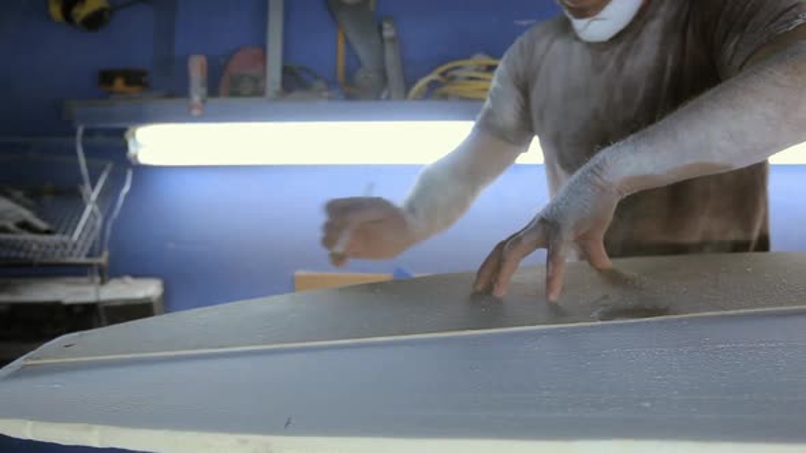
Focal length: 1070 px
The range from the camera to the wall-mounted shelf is 8.9ft.
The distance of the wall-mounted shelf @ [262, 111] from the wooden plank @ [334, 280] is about 2.0ft.
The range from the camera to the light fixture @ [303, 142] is 9.3ft.
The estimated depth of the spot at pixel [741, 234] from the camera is 6.7ft.
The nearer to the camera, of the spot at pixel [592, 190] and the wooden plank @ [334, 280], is the spot at pixel [592, 190].
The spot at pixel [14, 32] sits 10.1ft from the camera.
